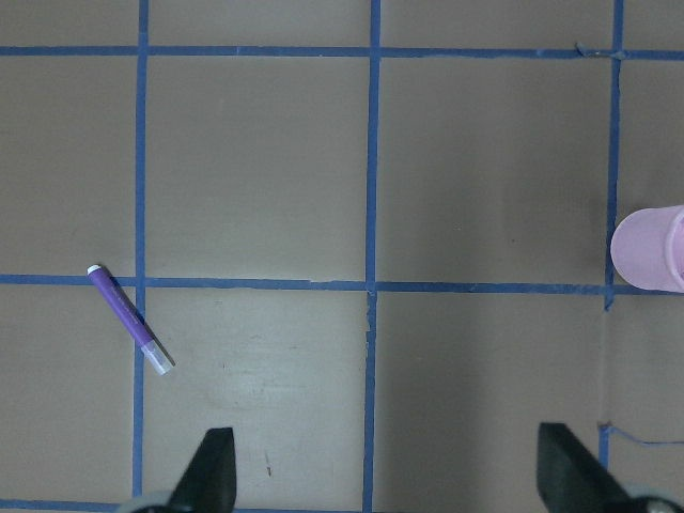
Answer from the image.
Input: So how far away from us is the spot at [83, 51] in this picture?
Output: The spot at [83, 51] sits about 51.8 centimetres away.
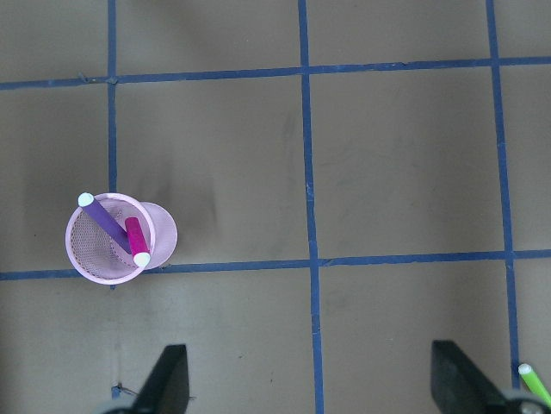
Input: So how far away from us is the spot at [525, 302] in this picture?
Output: The spot at [525, 302] sits about 48.5 centimetres away.
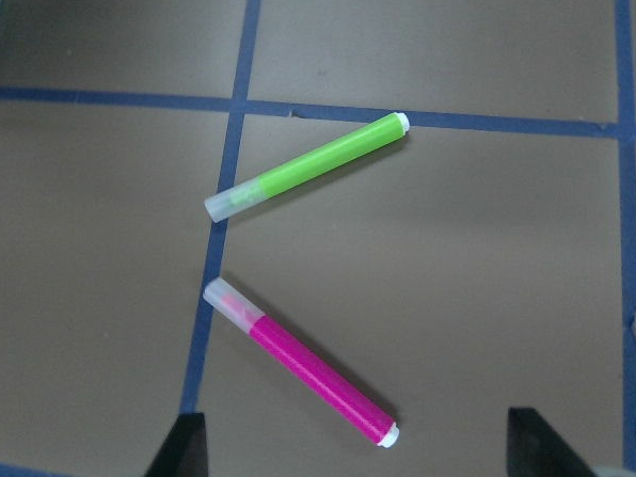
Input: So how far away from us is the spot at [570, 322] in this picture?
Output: The spot at [570, 322] sits about 27.6 centimetres away.
